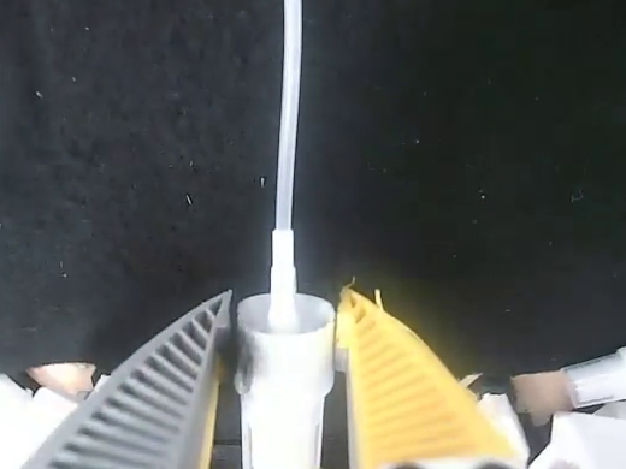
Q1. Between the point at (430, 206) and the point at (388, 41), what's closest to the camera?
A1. the point at (388, 41)

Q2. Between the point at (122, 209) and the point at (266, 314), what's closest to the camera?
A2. the point at (266, 314)

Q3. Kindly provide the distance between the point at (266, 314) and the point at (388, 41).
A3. approx. 0.099 metres

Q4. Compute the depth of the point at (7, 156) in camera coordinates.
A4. approx. 0.198 metres

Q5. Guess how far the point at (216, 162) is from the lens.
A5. approx. 0.196 metres

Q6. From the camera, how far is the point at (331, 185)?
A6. approx. 0.198 metres

